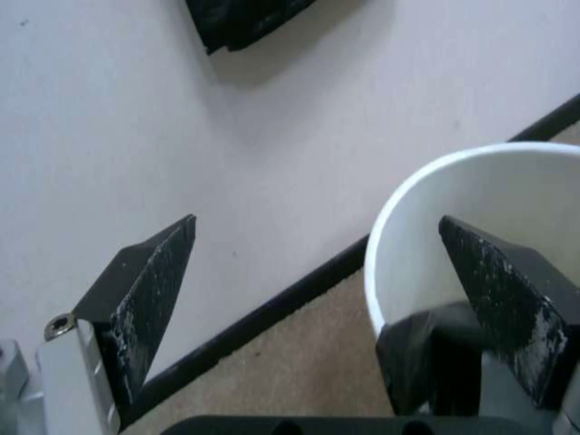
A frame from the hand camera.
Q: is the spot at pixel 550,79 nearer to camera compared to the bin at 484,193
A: no
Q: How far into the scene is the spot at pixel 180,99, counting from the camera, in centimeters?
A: 36.5 cm
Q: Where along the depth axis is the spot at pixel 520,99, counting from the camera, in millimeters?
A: 577 mm
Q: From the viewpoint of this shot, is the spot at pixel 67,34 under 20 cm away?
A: no
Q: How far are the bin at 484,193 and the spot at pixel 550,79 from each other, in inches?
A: 18.2 in
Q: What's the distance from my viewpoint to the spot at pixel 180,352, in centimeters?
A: 56.3 cm
